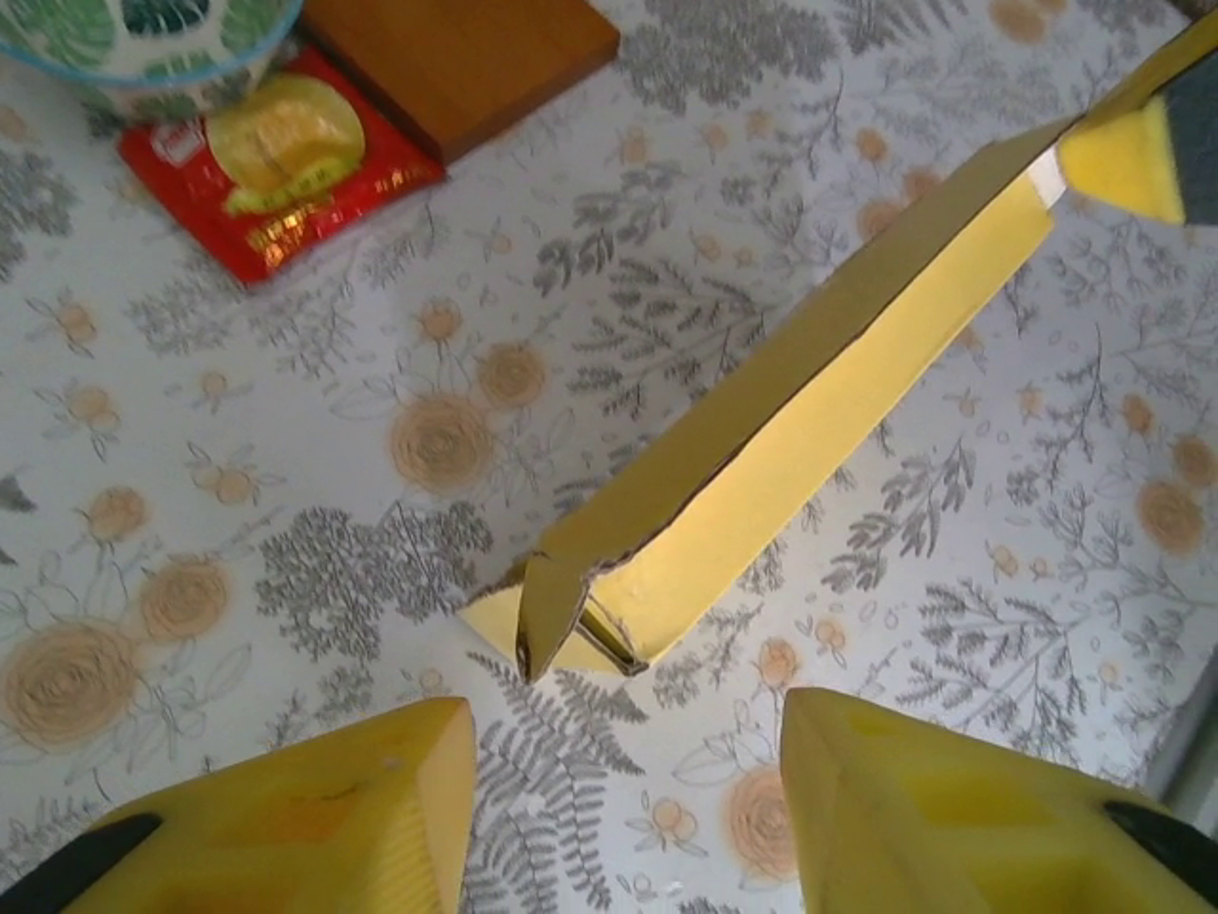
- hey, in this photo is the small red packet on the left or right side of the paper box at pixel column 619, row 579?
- Left.
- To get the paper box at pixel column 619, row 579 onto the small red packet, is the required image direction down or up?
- Up.
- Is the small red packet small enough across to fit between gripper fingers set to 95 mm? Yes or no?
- Yes.
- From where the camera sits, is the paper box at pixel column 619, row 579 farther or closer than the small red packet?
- Closer.
